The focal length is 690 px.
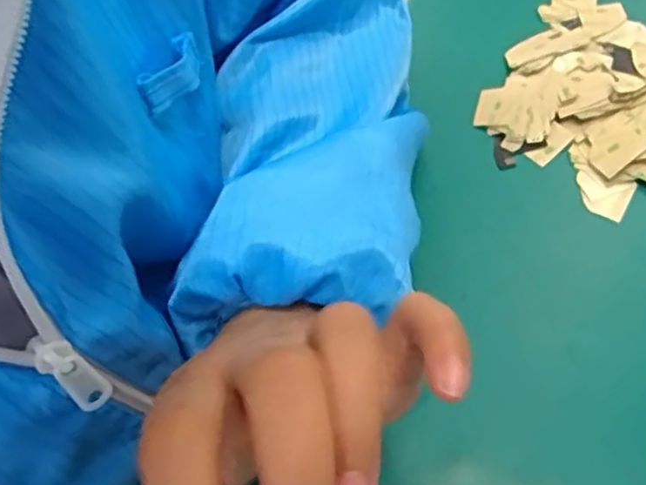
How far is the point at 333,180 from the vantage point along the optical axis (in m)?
0.27

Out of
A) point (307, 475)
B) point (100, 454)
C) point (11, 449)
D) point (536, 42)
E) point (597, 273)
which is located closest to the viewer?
point (307, 475)

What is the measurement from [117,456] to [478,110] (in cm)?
26.6

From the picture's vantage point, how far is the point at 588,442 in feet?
0.96

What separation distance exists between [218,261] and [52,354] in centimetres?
6.6

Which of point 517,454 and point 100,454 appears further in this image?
point 517,454

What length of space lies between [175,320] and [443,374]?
125 mm

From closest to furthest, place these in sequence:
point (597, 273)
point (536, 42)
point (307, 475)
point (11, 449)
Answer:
1. point (307, 475)
2. point (11, 449)
3. point (597, 273)
4. point (536, 42)

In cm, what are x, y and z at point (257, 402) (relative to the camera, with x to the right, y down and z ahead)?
(-1.4, 3.7, 16.0)

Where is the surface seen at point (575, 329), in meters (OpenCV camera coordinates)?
(0.123, 0.042, 0.319)

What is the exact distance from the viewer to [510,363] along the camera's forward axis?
1.045ft

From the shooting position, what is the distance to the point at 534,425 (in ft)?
1.00

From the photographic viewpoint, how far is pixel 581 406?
0.990 feet

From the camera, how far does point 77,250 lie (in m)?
0.22

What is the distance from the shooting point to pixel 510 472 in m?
0.30

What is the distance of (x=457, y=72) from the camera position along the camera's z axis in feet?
1.40

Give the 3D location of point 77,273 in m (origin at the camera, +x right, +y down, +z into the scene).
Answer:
(-0.071, 0.010, 0.218)

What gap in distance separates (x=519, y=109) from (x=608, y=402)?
0.582 feet

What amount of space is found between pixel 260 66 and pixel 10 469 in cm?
19.6

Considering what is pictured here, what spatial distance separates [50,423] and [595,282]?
0.25m

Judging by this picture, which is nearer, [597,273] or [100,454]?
[100,454]

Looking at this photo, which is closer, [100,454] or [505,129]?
[100,454]

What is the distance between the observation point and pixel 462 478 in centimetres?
29.8
